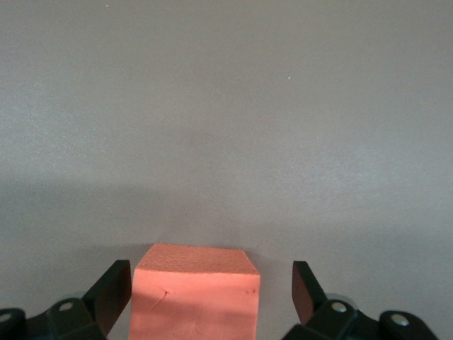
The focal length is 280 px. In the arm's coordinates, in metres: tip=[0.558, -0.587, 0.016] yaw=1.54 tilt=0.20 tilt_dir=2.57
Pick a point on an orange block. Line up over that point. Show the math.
Orange block: pixel (195, 293)
Spot straight below the gripper: (211, 276)
Error right in the picture ≈ -0.008 m
Error up in the picture ≈ 0.003 m
Picture right, in the arm's axes = (cos(yaw), sin(yaw)) = (cos(1.54), sin(1.54)) = (0.031, 1.000)
Picture up, in the arm's axes = (-sin(yaw), cos(yaw)) = (-1.000, 0.031)
Move = error right · picture right + error up · picture up = -0.008 · (0.031, 1.000) + 0.003 · (-1.000, 0.031) = (-0.003, -0.008) m
Goal = tip + move = (0.558, -0.587) + (-0.003, -0.008) = (0.555, -0.595) m
Length of the move = √((-0.003)² + (-0.008)²) = 0.009 m
Already lined up (within 0.02 m)? 0.009 < 0.02, so yes
